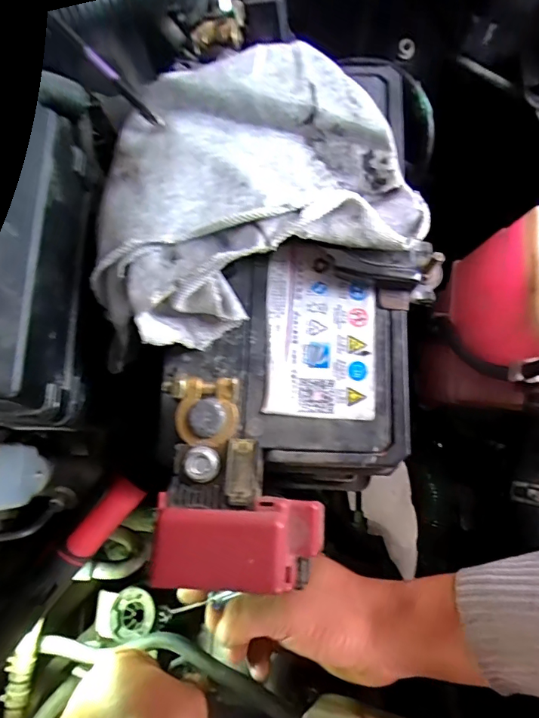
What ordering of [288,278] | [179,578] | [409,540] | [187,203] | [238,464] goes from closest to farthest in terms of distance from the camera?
[179,578]
[238,464]
[187,203]
[288,278]
[409,540]

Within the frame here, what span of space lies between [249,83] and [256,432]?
173 mm

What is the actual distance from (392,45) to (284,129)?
0.239 m

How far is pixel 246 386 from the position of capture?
0.238m

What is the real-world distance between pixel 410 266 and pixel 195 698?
0.279 metres

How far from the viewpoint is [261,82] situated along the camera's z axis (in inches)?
9.27

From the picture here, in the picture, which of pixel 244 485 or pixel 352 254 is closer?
pixel 244 485

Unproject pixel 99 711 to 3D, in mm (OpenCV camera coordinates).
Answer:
(-93, 193, 258)

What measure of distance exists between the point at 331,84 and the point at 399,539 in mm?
917

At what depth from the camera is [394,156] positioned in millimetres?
244

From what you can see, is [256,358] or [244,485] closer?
[244,485]

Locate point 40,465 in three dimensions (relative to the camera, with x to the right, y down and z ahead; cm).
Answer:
(-15.7, 7.3, 32.4)

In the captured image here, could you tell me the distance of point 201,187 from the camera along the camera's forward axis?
228mm

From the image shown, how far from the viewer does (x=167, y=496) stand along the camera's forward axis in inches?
7.89

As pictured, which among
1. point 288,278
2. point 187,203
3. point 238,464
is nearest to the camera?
point 238,464

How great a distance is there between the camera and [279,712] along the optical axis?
11.87 inches

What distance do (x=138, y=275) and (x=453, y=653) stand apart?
26.8 centimetres

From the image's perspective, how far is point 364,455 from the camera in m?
0.230

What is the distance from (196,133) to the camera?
0.236 m

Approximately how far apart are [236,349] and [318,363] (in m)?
0.043

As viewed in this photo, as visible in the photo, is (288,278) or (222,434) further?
(288,278)

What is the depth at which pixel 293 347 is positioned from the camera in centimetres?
24.2

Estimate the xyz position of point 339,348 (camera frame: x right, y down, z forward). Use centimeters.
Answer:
(3.6, -0.6, 24.2)
